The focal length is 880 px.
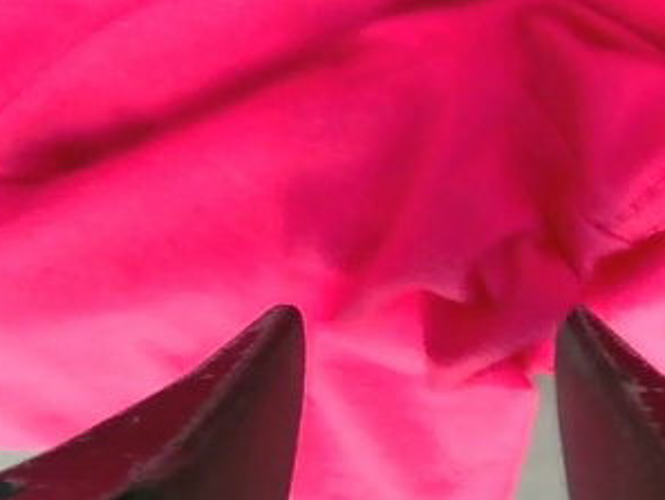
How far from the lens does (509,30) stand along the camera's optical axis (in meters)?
0.142

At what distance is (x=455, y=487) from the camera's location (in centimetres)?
19.7

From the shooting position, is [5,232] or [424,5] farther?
[5,232]

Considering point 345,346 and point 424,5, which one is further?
point 345,346

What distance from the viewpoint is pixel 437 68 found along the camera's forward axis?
14.8 centimetres

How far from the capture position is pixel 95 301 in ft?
0.588

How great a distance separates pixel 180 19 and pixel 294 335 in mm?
60

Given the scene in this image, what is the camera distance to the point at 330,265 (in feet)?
0.544

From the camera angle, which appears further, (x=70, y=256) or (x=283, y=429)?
(x=70, y=256)

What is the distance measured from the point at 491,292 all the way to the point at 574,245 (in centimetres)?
1.7

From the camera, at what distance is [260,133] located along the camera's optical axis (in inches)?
6.27

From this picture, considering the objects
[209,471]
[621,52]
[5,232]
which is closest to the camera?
[209,471]

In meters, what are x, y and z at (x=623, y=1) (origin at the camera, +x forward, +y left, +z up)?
(0.135, -0.047, 0.040)

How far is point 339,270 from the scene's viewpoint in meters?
0.166

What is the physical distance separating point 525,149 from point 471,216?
0.015 metres

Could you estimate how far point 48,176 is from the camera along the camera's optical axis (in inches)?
7.27

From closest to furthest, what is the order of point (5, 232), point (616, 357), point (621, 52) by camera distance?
point (616, 357) → point (621, 52) → point (5, 232)

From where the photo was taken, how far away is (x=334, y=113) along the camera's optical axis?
155 millimetres

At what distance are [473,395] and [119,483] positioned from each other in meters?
0.108

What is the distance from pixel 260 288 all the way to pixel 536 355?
54mm

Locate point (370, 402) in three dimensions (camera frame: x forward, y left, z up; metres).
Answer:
(0.183, -0.008, -0.031)

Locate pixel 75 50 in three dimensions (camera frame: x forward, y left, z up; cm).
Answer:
(16.5, 4.6, 3.6)

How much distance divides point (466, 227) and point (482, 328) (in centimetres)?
1.9
